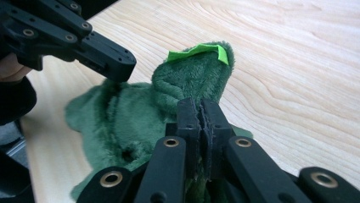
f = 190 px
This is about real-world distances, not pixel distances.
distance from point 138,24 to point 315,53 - 11.9 in
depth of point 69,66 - 13.4 in
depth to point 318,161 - 5.7 in
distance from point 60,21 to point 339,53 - 10.6 in
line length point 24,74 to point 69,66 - 6.8 in
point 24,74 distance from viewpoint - 7.1 in
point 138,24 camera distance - 14.4 in
